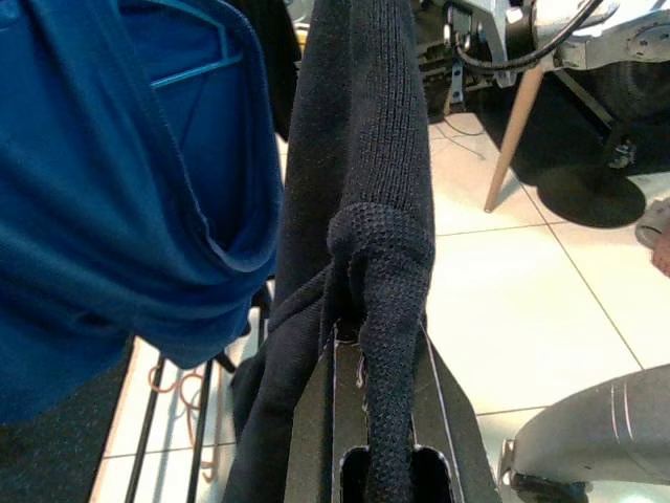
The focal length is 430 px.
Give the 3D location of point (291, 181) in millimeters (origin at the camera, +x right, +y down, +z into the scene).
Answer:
(-16, -24, 144)

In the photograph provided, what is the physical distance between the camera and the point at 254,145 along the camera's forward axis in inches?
19.43

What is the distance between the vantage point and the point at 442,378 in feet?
0.241

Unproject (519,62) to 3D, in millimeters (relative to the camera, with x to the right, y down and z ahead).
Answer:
(128, -132, 294)

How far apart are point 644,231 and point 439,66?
44.07 inches

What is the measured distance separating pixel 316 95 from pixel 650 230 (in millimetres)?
1319

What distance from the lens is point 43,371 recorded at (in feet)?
1.144

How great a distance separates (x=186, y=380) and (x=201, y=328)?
0.500m

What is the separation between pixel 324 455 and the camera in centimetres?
6.3

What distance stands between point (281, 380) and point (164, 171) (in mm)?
310

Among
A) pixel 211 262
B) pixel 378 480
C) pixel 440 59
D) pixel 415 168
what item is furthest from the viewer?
pixel 211 262

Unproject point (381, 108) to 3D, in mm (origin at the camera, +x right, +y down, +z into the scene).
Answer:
(9, -30, 88)

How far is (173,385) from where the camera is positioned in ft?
2.966

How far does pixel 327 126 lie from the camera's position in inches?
5.35

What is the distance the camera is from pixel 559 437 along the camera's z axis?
0.442m

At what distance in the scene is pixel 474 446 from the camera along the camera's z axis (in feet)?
0.208

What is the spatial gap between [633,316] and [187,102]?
1062 mm

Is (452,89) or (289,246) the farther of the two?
(452,89)

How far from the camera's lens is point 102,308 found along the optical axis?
14.22 inches

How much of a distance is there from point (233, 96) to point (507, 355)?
2.678ft

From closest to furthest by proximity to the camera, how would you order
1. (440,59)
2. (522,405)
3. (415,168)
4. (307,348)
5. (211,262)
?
(415,168) → (307,348) → (440,59) → (211,262) → (522,405)

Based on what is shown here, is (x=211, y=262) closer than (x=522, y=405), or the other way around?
(x=211, y=262)

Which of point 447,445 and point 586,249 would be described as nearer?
point 447,445
